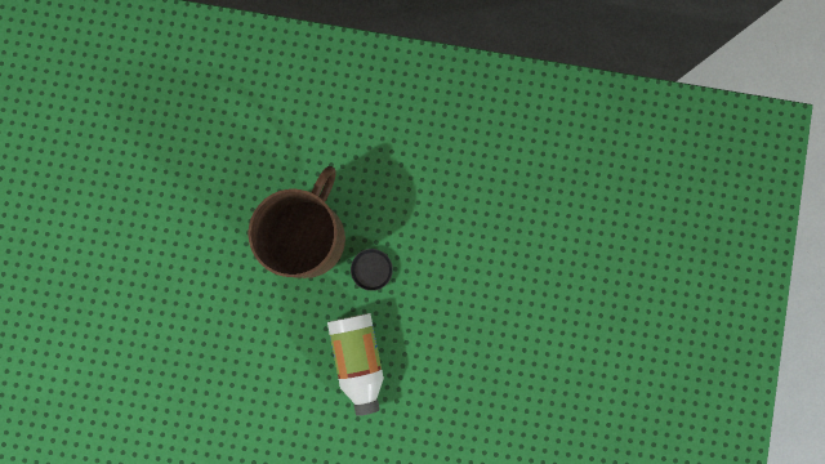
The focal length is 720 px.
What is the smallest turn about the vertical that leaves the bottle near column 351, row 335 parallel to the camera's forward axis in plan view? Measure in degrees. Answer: 15
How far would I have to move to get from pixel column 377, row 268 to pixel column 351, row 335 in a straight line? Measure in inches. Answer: 3.9
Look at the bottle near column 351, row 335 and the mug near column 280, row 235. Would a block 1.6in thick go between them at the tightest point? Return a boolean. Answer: True
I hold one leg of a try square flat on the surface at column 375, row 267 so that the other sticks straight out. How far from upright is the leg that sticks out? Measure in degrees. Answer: 0
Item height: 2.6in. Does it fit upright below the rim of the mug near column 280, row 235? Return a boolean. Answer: True
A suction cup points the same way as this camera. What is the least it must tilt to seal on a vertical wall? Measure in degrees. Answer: 86
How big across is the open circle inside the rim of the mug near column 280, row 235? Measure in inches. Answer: 3.7
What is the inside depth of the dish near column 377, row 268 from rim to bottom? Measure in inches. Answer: 0.4
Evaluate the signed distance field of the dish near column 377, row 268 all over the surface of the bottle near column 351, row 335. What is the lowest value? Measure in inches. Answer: 1.1
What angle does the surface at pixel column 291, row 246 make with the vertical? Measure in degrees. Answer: 90
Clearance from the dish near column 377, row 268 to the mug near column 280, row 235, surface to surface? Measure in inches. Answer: 0.7
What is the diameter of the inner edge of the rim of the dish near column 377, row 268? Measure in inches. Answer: 2.0
